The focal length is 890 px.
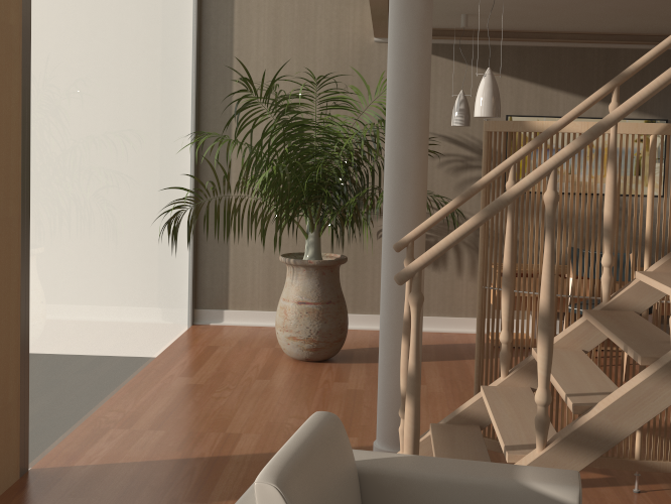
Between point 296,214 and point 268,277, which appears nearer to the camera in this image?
point 296,214

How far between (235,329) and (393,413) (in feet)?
11.2

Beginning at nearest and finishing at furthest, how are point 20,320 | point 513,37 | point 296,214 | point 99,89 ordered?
point 20,320 → point 99,89 → point 296,214 → point 513,37

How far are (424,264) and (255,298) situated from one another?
4.78m

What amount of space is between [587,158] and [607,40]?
37.8 inches

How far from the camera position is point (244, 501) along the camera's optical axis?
7.70 ft

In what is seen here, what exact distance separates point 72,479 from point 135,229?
204 cm

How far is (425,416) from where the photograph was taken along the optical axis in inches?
200

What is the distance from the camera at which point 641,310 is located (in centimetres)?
374

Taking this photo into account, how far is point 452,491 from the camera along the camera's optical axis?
255 cm

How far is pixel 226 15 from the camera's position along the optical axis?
726 centimetres

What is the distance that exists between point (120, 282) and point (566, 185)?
283 cm

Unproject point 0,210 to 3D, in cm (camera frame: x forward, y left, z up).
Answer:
(372, 137, 17)

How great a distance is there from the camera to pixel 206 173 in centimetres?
742

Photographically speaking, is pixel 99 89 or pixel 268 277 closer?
pixel 99 89

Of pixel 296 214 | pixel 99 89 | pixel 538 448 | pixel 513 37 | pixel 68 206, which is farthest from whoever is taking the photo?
pixel 513 37

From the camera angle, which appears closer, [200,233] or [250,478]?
[250,478]

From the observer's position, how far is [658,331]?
10.9 feet

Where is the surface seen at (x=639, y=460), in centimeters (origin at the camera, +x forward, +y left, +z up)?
(397, -135, -92)

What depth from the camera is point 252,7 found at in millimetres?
7246

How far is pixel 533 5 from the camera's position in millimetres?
5813

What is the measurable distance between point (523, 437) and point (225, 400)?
255cm

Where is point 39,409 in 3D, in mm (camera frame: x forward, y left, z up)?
(4293, 1384, -736)
